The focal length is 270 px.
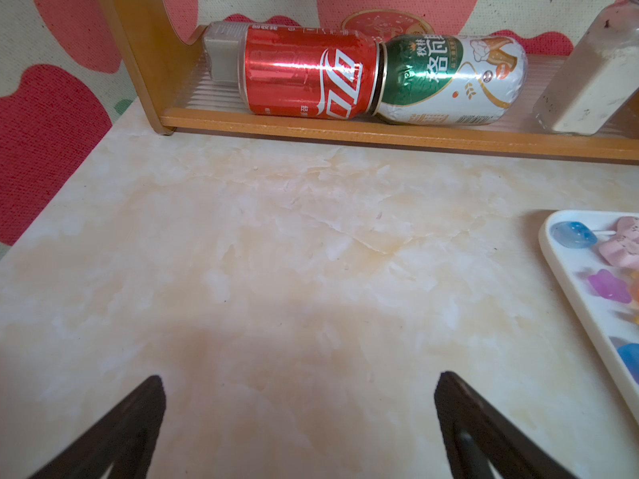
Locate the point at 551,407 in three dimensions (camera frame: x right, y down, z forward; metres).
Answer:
(0.121, 0.082, 0.153)

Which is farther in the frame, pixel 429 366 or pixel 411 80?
pixel 411 80

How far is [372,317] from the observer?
0.171 metres

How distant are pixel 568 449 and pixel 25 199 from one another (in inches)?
16.78

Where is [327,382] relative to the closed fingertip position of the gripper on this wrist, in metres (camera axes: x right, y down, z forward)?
(0.012, 0.024, 0.052)

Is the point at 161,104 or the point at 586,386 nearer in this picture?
the point at 586,386

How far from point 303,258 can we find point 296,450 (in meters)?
0.103

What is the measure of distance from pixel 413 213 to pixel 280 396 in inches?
6.34

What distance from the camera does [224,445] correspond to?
0.416 feet

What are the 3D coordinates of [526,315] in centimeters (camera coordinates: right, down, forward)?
(12.9, 4.5, 18.2)

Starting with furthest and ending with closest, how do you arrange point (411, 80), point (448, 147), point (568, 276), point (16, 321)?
point (448, 147) → point (411, 80) → point (568, 276) → point (16, 321)

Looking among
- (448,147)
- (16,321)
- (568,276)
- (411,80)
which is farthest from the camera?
(448,147)

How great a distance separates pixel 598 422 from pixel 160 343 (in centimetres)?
23.6

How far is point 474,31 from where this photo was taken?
1.150 feet

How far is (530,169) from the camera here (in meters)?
0.270

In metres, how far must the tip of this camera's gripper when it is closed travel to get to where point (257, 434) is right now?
0.058

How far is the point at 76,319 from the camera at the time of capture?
0.151 m

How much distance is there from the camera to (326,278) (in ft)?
0.603

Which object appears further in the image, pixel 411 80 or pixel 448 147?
pixel 448 147

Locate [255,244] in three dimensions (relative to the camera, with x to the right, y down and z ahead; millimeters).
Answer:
(-48, 3, 195)

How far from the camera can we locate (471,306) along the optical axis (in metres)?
0.183

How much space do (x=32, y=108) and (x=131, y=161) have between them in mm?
107

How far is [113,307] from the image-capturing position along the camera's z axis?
15.7 centimetres

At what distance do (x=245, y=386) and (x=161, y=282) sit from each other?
0.278 ft

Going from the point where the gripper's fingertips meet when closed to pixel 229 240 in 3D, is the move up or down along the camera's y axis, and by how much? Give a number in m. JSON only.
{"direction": "up", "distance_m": 0.048}

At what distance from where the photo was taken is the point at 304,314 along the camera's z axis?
0.168 metres

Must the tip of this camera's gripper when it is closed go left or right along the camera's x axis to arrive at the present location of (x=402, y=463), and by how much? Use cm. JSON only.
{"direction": "right", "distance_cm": 4.7}
